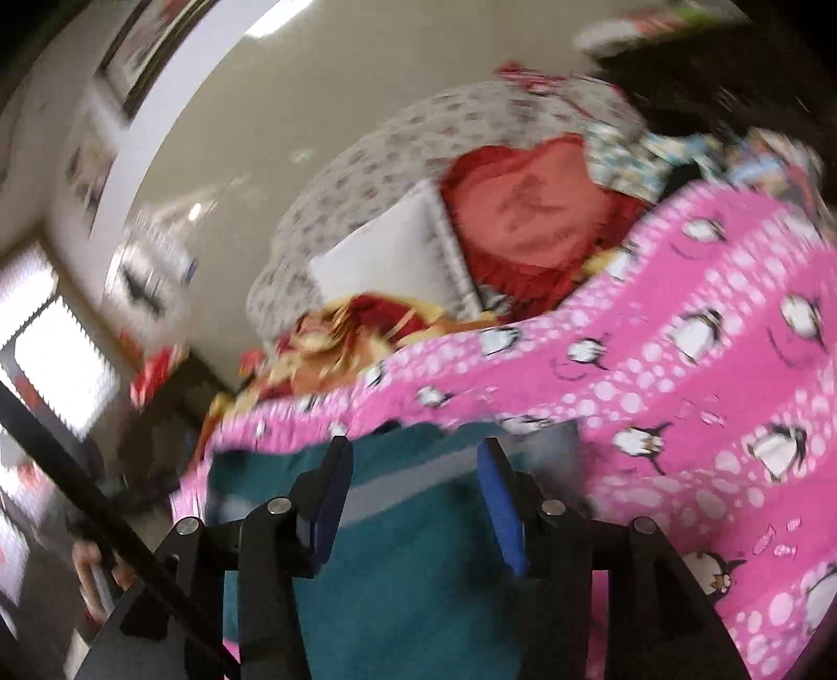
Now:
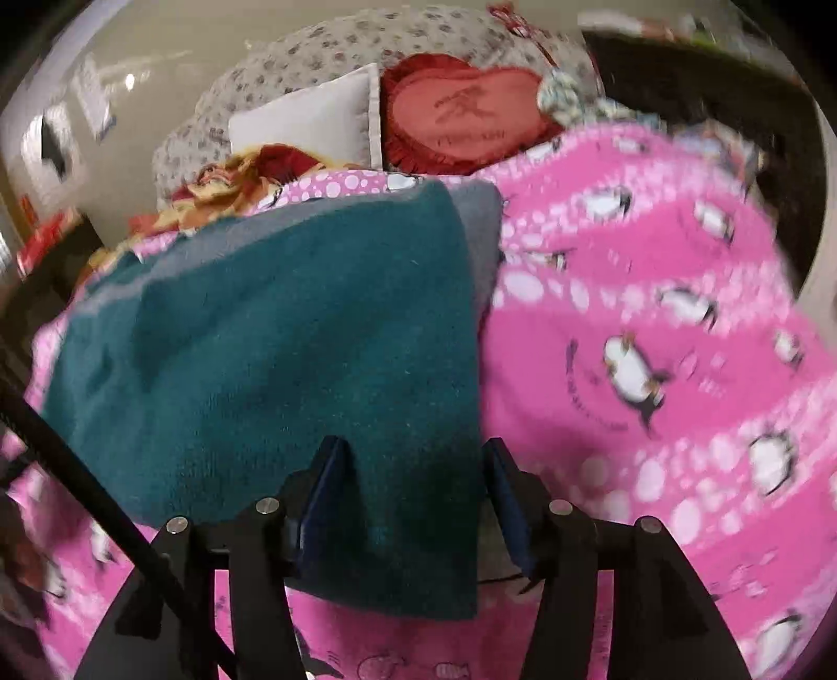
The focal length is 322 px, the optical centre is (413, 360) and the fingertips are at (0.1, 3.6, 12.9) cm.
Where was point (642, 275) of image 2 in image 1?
[740, 429]
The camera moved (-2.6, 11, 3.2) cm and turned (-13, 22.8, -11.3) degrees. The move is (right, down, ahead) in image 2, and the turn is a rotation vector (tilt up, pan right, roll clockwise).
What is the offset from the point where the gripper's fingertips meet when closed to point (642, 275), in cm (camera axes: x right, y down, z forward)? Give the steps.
Same point in image 1: (740, 429)
Lens distortion: too large to triangulate
Estimated depth ~ 19.0 cm
Right of the camera ~ 17.2 cm
Down from the camera ~ -6.4 cm
Offset = (right, down, depth) - fingertips = (17.2, -6.4, 19.0) - (0.1, 3.6, 12.9) = (17.1, -10.0, 6.1) cm
Between the fingers? no
